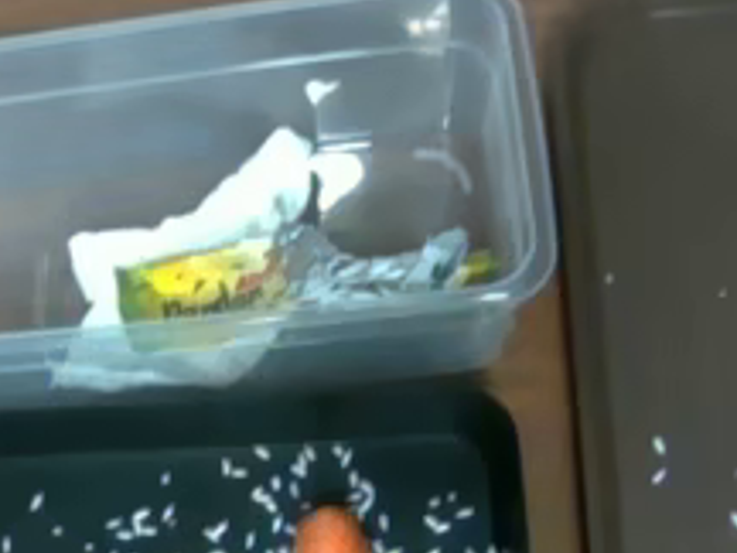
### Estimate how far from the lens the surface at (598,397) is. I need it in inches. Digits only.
18.0

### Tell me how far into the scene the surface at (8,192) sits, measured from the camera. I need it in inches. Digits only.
20.3

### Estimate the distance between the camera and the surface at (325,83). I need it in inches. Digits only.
18.5

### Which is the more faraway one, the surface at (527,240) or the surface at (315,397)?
surface at (315,397)

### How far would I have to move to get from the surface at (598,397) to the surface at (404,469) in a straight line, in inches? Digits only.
3.2

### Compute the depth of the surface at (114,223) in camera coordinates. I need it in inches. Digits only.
19.9

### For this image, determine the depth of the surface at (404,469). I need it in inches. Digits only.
17.8

